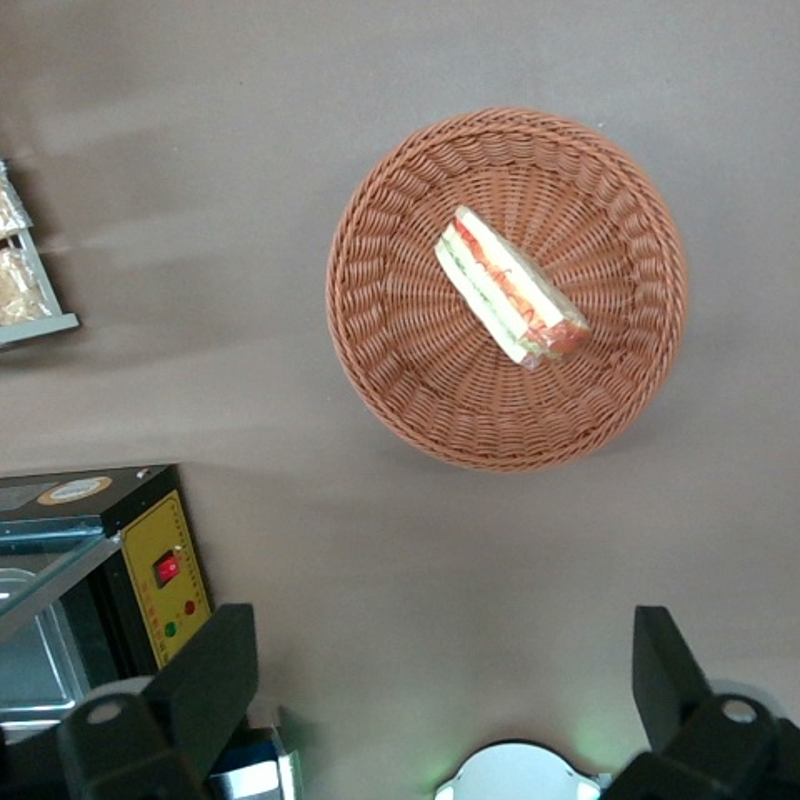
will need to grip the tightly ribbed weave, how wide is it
29.1 centimeters
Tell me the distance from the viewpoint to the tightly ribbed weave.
57.6 centimeters
